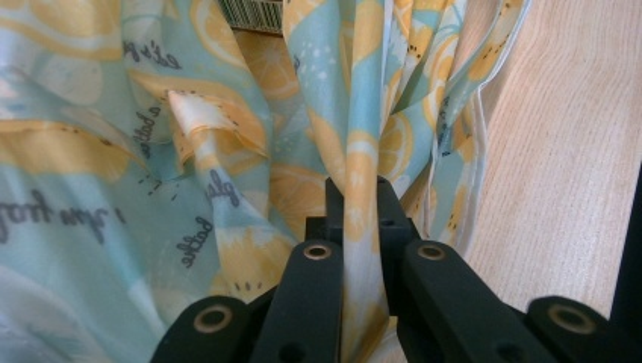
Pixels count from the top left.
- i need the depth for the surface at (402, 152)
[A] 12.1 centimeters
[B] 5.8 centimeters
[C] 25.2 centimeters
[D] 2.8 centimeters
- A
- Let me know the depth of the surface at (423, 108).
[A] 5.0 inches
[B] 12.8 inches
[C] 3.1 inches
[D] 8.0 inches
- A
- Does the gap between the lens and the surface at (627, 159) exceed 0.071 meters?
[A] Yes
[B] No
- A
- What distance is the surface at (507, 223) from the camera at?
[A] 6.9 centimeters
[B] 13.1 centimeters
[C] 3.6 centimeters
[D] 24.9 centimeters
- B
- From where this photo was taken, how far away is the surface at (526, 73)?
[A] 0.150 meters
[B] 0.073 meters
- A
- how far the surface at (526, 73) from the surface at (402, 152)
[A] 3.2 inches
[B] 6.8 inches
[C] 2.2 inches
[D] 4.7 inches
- A
